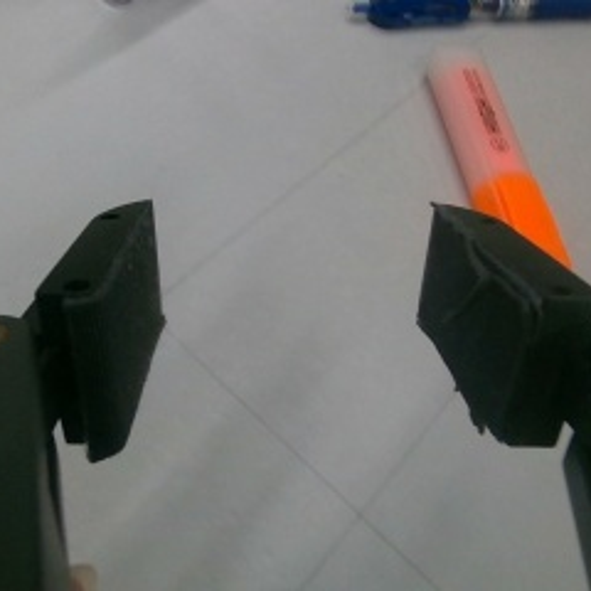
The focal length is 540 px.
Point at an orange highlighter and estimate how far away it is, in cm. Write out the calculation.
Pixel: (503, 190)
Edge pixels: (463, 178), (519, 153)
Size in the image = √((519 - 463)² + (178 - 153)²) = 61 px
Real size ≈ 2.2 cm
Distance from the camera = focal length × real size / size in the image = 540 × 2.2 / 61 = 19.5 cm
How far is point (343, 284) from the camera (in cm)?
18.7
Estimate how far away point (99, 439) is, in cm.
8.6
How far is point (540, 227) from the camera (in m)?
0.19
